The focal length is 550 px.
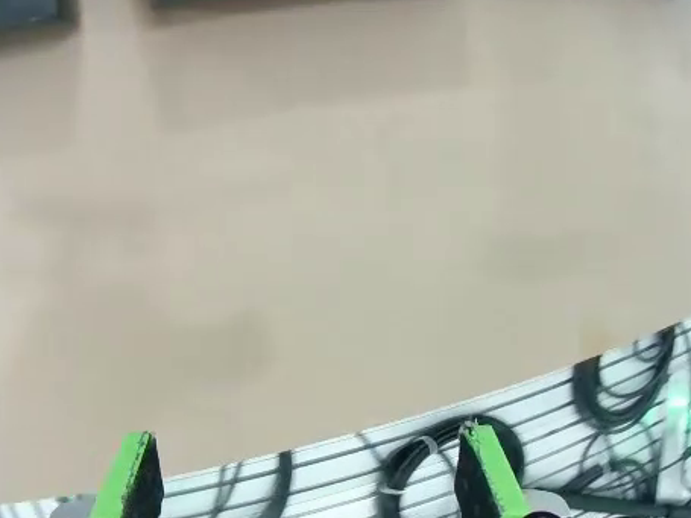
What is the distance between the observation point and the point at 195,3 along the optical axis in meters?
0.322

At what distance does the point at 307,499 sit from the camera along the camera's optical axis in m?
0.531

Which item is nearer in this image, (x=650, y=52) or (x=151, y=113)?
(x=151, y=113)

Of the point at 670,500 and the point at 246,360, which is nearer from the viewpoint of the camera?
the point at 246,360

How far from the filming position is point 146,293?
33.4cm

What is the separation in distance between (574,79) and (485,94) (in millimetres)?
89

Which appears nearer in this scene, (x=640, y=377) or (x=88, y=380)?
(x=88, y=380)

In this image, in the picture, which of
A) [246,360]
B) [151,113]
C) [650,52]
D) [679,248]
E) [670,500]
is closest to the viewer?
[151,113]

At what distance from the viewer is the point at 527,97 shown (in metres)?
0.390

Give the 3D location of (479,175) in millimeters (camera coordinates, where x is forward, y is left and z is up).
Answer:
(385, -97, 60)

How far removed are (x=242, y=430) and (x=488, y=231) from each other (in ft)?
0.737

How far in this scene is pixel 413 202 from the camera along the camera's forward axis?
1.228ft

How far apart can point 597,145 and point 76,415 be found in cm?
44.2

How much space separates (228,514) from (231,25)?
45.0 centimetres

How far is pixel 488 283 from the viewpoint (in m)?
0.396

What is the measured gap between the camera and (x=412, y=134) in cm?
36.9

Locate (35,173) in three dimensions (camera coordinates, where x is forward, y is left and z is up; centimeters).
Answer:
(30.7, 19.5, 5.7)

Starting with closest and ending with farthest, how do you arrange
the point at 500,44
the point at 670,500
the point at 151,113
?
the point at 151,113 → the point at 500,44 → the point at 670,500

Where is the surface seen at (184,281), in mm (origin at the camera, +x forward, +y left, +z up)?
(340, 102, -14)

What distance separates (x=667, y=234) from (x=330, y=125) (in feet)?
1.058

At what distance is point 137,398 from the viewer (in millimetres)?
338

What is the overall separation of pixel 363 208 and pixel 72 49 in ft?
0.722

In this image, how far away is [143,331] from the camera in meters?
0.335
